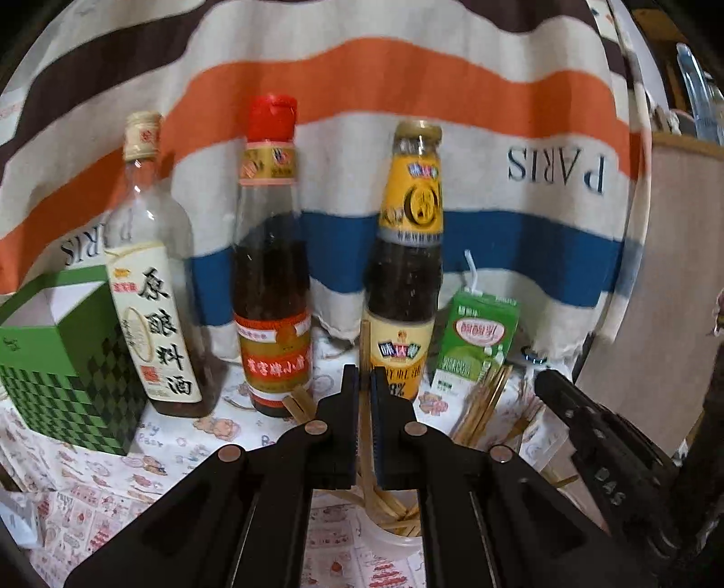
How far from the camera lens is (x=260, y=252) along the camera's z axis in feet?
0.583

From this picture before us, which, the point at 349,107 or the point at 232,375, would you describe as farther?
the point at 232,375

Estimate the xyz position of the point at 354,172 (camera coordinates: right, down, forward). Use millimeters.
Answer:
(-4, -93, 185)

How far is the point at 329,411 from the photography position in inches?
3.58

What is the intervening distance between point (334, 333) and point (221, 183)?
16.0 centimetres

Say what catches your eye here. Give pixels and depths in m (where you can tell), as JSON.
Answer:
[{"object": "green checked box", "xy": [68, 361]}, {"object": "striped cloth", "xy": [407, 80], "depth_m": 0.156}, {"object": "wooden chopstick", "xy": [364, 343]}, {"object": "green milk carton", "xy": [478, 343], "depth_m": 0.243}, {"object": "clear cup", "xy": [385, 538]}]

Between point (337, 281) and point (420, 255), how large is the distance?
74 millimetres

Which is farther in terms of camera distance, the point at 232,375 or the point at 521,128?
the point at 232,375

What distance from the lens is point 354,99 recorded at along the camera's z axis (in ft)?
0.518

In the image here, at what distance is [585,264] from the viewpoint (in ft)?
0.559

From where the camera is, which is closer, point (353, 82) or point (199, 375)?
point (353, 82)

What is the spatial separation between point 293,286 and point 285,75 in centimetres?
17.5

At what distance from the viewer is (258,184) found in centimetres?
15.9

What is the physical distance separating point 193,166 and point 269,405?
20.3 centimetres

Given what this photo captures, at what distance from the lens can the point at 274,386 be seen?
21.2cm

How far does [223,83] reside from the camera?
5.33 inches

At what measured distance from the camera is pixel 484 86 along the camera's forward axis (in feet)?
0.570

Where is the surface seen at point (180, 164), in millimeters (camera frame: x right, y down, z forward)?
(-134, -102, 157)
